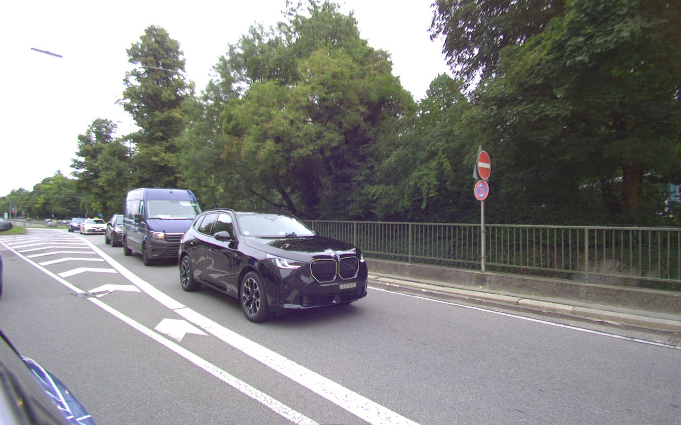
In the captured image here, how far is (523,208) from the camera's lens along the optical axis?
1272 cm

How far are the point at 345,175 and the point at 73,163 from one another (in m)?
51.7

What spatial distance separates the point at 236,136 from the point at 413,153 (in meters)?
10.4

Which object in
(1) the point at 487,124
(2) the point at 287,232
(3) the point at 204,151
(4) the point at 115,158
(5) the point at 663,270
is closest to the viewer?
(2) the point at 287,232

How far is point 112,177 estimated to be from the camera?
33950 millimetres

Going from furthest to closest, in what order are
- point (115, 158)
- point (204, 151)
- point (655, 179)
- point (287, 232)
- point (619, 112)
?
point (115, 158), point (204, 151), point (655, 179), point (619, 112), point (287, 232)

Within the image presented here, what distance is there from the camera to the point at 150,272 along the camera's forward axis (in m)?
9.80

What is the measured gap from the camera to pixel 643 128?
1064 centimetres

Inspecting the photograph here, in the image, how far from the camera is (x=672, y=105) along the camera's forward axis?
1070cm

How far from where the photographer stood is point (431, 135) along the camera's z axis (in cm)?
1396

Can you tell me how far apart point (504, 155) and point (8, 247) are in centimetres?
2508

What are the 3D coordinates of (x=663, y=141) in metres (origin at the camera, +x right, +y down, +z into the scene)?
(7.96, -1.64, 8.58)

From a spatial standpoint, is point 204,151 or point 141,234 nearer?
point 141,234

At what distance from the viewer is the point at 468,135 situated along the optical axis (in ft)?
45.5

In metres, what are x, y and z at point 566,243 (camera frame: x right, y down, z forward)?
(7.71, 1.06, 11.77)

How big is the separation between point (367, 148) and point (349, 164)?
1.36 m

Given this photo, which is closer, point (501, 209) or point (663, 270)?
point (663, 270)

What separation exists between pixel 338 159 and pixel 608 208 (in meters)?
10.7

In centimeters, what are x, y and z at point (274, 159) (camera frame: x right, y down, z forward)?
(-255, -211, 1489)

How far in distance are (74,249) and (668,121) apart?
23952 millimetres

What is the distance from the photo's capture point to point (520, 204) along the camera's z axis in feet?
42.0

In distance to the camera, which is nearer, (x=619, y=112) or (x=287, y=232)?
(x=287, y=232)

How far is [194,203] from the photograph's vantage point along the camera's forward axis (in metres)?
12.8
